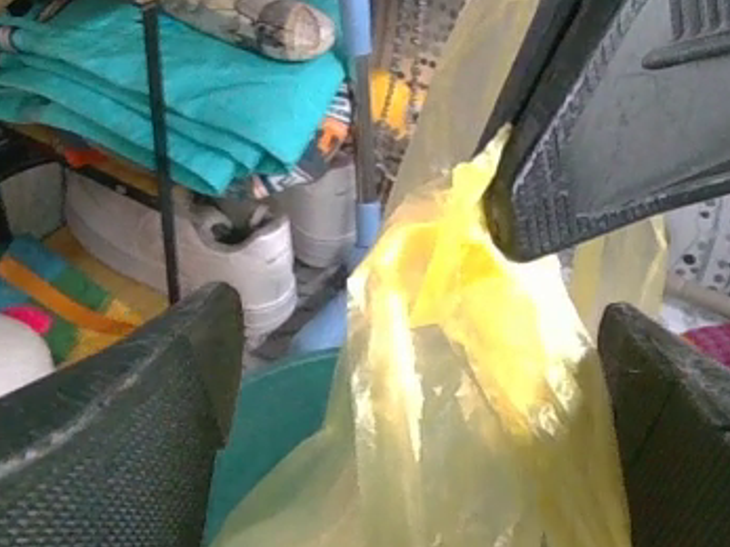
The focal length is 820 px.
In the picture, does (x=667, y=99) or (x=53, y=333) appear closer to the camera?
(x=667, y=99)

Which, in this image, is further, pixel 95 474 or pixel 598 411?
pixel 598 411

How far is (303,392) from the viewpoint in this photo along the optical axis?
0.429 m

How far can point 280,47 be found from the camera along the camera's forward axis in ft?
2.104

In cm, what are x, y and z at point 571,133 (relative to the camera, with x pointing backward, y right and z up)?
(-13.2, 3.4, 2.3)

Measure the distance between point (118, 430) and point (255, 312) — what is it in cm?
63.3

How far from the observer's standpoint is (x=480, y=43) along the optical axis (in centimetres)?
20.2

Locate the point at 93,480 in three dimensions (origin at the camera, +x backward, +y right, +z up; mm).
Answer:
(-94, -30, -23)

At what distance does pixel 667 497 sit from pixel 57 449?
0.077 m

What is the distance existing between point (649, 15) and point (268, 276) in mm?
598

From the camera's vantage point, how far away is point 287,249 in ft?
2.345

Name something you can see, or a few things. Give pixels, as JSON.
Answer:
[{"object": "bag", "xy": [470, 421]}]

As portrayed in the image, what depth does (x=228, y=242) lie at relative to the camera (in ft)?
2.333

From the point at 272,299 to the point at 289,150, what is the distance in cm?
16.8

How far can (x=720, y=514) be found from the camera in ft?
0.298

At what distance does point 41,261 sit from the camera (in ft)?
2.450

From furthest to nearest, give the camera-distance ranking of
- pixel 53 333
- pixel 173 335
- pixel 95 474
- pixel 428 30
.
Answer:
pixel 428 30 > pixel 53 333 > pixel 173 335 > pixel 95 474

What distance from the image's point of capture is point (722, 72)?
0.137 m
